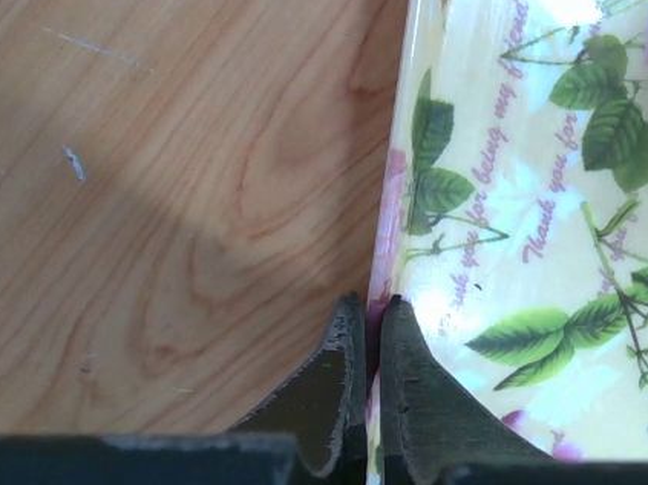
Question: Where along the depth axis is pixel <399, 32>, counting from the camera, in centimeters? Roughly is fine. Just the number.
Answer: 13

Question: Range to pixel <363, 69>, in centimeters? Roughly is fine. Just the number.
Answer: 14

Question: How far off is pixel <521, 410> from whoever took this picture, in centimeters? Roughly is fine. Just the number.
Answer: 17

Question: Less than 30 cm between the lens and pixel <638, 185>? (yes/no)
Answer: yes

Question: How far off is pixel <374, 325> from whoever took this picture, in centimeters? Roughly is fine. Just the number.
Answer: 13

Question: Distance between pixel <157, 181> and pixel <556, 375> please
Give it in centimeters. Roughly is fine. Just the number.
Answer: 11

